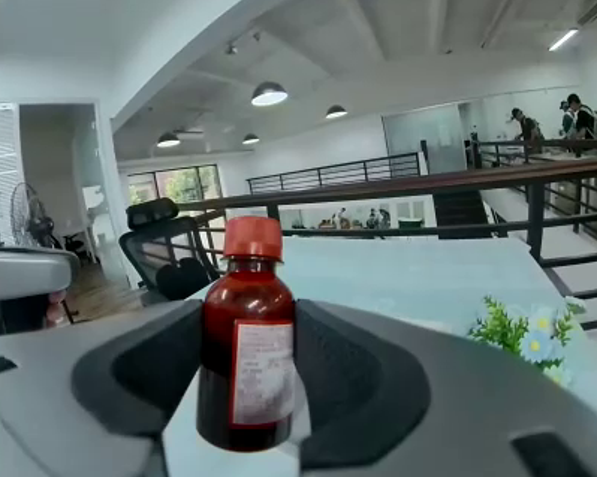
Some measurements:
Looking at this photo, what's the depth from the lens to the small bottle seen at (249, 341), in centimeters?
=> around 9.5 centimeters
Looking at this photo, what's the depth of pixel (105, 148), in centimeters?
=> around 183.0 centimeters
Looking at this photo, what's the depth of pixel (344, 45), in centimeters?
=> around 394.9 centimeters
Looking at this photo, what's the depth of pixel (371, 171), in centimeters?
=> around 632.2 centimeters
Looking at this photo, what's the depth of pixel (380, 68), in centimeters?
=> around 485.4 centimeters
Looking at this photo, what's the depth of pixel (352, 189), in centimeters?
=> around 107.2 centimeters
